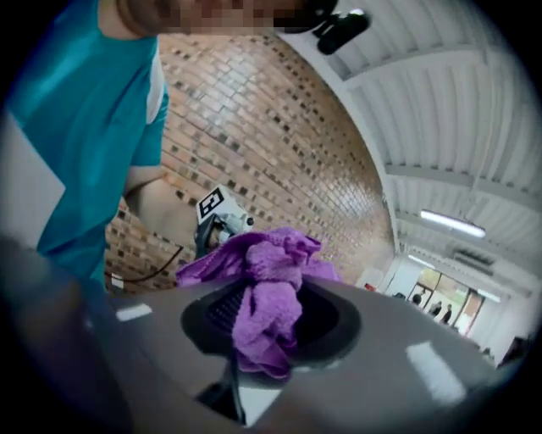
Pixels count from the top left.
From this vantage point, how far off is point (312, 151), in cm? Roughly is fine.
It's about 85 cm away.

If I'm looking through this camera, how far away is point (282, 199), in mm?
Depth: 830 mm.

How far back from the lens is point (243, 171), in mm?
I'd estimate 675 mm.

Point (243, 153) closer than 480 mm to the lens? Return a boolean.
False

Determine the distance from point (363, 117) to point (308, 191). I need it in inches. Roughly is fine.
The distance is about 58 in.

